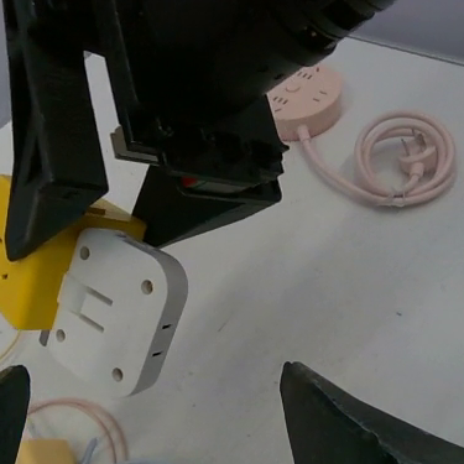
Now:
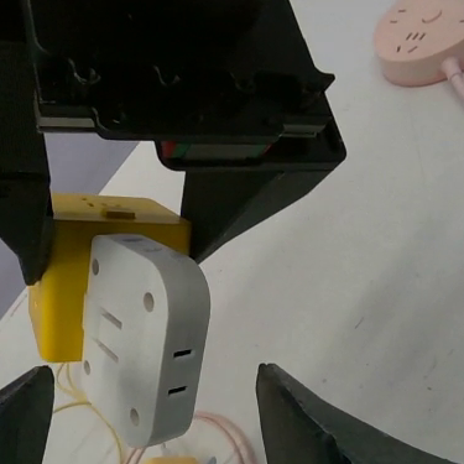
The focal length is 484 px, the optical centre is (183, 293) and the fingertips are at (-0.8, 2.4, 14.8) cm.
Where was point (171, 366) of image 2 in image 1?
[159, 336]
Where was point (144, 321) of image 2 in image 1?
[139, 301]
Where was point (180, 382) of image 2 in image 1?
[159, 349]
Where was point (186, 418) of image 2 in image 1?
[153, 377]
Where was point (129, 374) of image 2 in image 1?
[115, 341]
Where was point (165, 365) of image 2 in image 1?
[156, 335]
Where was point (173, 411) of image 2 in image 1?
[150, 370]
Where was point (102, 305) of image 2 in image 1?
[88, 284]
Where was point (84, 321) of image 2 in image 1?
[61, 295]
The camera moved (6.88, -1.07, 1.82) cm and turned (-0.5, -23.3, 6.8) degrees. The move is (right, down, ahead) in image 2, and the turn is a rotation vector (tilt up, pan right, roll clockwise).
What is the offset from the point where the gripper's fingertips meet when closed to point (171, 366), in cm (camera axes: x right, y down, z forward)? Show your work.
Match in image 1: (159, 336)
Lens distortion: small
Without the rotation = (159, 336) rotated by (0.5, 23.3, -6.8) degrees = (369, 325)
Shift in x = 369 - 171 = 198 px
Pixels from centre = 369 - 183 = 186 px
Depth = (focal length * move right - pixels from centre * move ahead) / shift = (484 * 6.88 - 186 * 1.82) / 198 = (3329.92 - 338.52) / 198 = 2991.4 / 198 = 15.1 cm
Right of the camera = (x - centre x) * depth / focal length = (171 - 183) * 15.1 / 484 = -0.4 cm
Down from the camera = (y - centre y) * depth / focal length = (366 - 293) * 15.1 / 484 = 2.3 cm
Offset = (right, down, depth) - fingertips = (-0.4, 2.3, 15.1) - (-0.8, 2.4, 14.8) = (0.4, -0.1, 0.3) cm
Between the fingers? yes
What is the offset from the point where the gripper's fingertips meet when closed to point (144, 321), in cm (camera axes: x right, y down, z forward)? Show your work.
Match in image 1: (139, 301)
Lens distortion: small
Without the rotation = (139, 301) rotated by (0.5, 23.3, -6.8) degrees = (342, 290)
Shift in x = 342 - 144 = 198 px
Pixels from centre = 342 - 183 = 159 px
Depth = (focal length * move right - pixels from centre * move ahead) / shift = (484 * 6.88 - 159 * 1.82) / 198 = (3329.92 - 289.38) / 198 = 3040.54 / 198 = 15.4 cm
Right of the camera = (x - centre x) * depth / focal length = (144 - 183) * 15.4 / 484 = -1.2 cm
Down from the camera = (y - centre y) * depth / focal length = (321 - 293) * 15.4 / 484 = 0.9 cm
Offset = (right, down, depth) - fingertips = (-1.2, 0.9, 15.4) - (-0.8, 2.4, 14.8) = (-0.4, -1.5, 0.6) cm
Between the fingers? no
